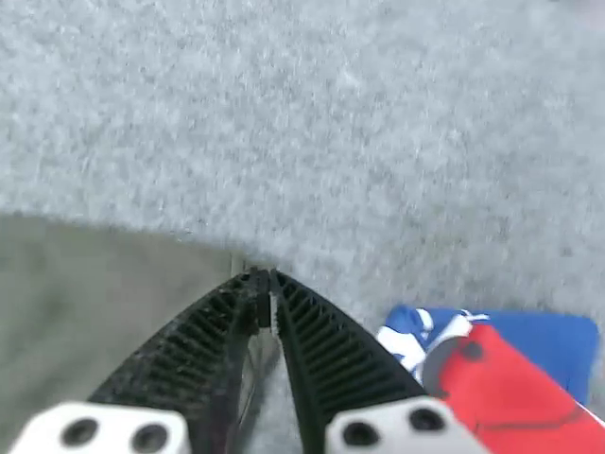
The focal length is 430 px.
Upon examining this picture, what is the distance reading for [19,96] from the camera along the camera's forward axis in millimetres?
211

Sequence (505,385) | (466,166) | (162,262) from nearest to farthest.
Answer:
(505,385), (162,262), (466,166)

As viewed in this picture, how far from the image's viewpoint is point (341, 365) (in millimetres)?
93

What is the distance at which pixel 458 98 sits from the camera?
0.253 metres

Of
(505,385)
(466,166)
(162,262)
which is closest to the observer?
(505,385)

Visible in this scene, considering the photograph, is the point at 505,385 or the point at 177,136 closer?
the point at 505,385

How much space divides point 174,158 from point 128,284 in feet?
0.226

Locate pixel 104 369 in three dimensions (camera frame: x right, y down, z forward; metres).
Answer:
(-0.098, 0.075, 0.218)

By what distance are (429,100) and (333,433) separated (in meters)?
0.217

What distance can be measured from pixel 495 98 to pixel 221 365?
0.237 m

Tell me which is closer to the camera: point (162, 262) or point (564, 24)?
point (162, 262)

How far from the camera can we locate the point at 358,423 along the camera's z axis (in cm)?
7.6

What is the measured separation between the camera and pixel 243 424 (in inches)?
9.08

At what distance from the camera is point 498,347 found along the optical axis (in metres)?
0.203

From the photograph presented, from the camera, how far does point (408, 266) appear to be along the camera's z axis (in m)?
0.248

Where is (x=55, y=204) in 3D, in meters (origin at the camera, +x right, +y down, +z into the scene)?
(-0.120, -0.008, 0.214)

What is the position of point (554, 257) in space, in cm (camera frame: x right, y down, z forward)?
(15.9, 2.3, 26.6)

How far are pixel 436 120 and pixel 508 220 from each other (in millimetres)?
75

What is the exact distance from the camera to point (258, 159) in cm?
23.2

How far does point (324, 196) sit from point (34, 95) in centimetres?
15.5

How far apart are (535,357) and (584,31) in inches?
7.95

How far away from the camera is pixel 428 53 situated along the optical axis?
250 mm

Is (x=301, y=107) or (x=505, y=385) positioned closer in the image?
(x=505, y=385)
